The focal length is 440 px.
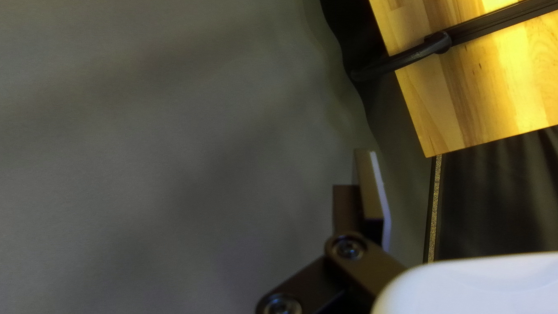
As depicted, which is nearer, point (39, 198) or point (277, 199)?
point (39, 198)

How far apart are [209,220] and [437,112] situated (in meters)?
0.361

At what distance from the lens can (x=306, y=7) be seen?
0.618 m

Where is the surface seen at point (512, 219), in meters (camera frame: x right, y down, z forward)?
(0.328, 0.087, 0.576)

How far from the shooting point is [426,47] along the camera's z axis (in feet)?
1.654

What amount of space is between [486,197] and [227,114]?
42.4 centimetres

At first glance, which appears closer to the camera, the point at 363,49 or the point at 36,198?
the point at 36,198

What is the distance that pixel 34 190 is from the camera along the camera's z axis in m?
0.265

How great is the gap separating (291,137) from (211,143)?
0.394ft

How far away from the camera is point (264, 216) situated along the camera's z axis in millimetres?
406

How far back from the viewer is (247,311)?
350 millimetres

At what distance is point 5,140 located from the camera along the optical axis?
0.263m

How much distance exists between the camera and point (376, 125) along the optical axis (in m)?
0.653

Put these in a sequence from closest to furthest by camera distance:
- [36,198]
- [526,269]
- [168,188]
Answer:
[526,269] → [36,198] → [168,188]

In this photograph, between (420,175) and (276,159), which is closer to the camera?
(276,159)

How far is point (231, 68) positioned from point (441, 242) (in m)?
0.385

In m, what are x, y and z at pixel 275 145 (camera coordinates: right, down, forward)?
(-0.003, -0.012, 0.456)

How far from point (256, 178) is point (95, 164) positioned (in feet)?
0.511

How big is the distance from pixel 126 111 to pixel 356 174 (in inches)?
9.79

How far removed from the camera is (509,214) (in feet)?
1.917

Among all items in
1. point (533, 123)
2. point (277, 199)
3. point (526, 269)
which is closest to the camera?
point (526, 269)

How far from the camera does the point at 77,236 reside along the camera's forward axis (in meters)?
0.273

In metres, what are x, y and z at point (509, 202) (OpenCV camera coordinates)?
(0.333, 0.065, 0.595)
